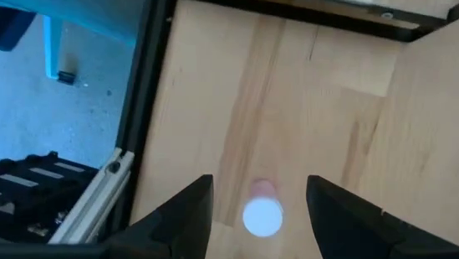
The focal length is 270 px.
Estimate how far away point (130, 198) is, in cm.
26.2
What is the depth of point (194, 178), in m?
0.254
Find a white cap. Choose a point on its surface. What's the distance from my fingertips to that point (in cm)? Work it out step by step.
Where the fingertips would meet: pixel (266, 184), depth ≈ 10.9 cm
White cap: pixel (263, 215), depth ≈ 18.1 cm
Ahead = object depth - fingertip depth = 18.1 - 10.9 = 7.2 cm
Right of the fingertips ≈ 0.5 cm
Down from the fingertips ≈ 3.4 cm
Straight-line distance = √(ahead² + right² + down²) = √(7.2² + 0.5² + 3.4²) = 8.0 cm
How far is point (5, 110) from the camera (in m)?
1.170
